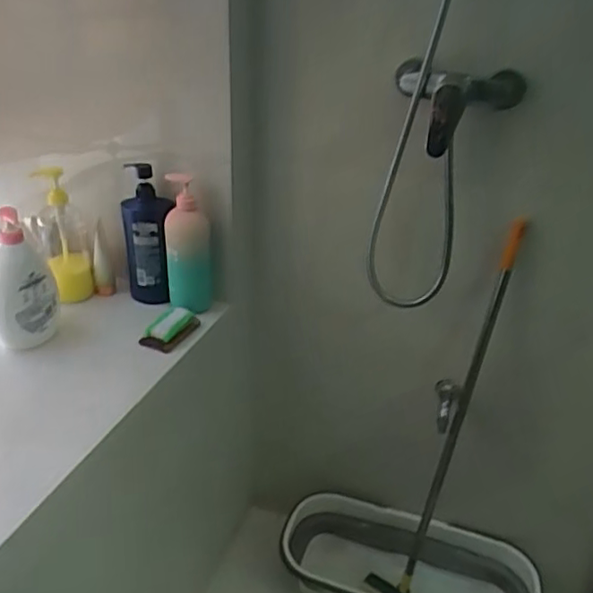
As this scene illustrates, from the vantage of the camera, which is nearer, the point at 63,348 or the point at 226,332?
the point at 63,348

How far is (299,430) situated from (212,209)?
0.560 metres

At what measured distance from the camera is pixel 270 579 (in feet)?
4.595

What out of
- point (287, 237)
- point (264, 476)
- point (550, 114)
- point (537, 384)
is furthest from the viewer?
point (264, 476)

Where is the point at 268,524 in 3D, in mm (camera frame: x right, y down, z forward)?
(-73, 587, 1579)

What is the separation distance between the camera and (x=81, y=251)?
128.3 centimetres

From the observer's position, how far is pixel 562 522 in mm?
1382

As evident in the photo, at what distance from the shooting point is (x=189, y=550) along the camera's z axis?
1390 millimetres

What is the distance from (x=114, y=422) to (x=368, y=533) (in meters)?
0.804

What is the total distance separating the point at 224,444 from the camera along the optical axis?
137.0 cm

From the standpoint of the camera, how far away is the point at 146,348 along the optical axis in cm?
108.4

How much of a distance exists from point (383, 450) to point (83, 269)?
757 mm

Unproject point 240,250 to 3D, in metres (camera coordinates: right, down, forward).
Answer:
(-0.109, -0.090, 1.192)

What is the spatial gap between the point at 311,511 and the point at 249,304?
0.580 metres

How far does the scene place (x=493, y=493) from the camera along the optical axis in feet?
4.670

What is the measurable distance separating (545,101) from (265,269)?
579 millimetres

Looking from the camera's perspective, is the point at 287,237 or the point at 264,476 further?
the point at 264,476

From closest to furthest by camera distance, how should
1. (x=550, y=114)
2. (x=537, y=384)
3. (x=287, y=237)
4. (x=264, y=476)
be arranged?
1. (x=550, y=114)
2. (x=287, y=237)
3. (x=537, y=384)
4. (x=264, y=476)

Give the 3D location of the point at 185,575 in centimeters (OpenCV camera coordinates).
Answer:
(-25.1, 63.3, 139.3)

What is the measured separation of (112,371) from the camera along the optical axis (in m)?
1.028

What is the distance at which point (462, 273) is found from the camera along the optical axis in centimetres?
116.5

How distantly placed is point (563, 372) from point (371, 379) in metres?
0.417
